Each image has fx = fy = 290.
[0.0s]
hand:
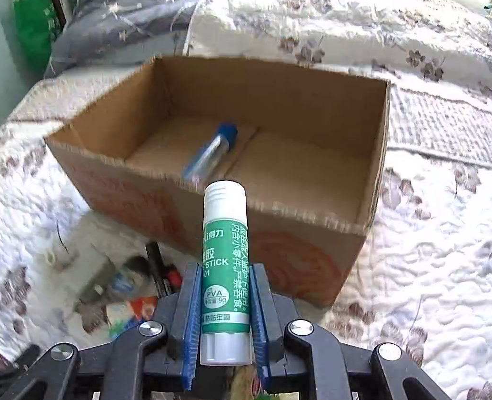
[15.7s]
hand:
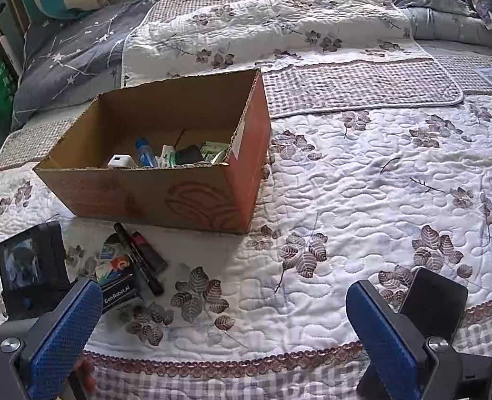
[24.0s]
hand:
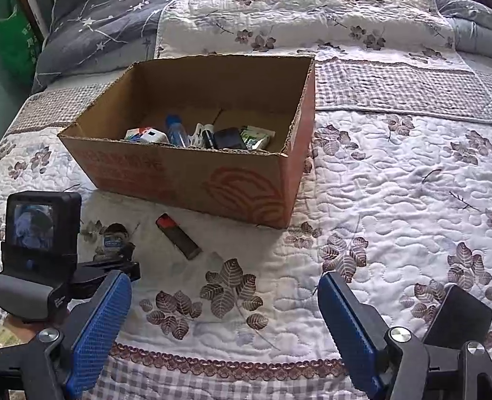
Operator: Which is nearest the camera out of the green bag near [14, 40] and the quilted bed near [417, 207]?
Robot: The quilted bed
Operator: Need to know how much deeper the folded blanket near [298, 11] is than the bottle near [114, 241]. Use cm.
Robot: Roughly 27.5 cm
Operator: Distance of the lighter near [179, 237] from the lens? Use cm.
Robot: Roughly 37.4 cm
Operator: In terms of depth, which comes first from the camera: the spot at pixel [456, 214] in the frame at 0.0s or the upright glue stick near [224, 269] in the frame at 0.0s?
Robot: The upright glue stick near [224, 269] in the frame at 0.0s
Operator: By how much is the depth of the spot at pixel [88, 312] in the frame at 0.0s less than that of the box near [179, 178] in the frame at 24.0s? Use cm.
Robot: 8.2 cm
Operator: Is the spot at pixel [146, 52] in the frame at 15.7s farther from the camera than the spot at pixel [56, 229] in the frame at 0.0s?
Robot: Yes
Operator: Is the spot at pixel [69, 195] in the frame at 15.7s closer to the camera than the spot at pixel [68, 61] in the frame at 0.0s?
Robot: Yes
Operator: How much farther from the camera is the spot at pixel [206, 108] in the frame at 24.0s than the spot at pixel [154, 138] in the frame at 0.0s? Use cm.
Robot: 9.5 cm
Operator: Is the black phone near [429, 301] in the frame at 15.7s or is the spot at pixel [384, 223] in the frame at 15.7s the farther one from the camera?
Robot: The spot at pixel [384, 223] in the frame at 15.7s
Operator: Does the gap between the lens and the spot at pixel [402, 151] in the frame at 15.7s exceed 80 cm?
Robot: No
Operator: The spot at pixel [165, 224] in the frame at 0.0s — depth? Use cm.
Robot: Roughly 27.1 cm
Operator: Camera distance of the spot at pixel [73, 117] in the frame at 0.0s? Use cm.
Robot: Roughly 29.9 cm
